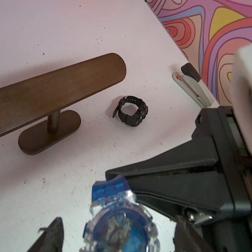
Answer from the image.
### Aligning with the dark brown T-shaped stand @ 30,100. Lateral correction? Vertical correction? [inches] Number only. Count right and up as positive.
-4, 1

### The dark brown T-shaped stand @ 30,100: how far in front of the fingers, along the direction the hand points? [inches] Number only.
5

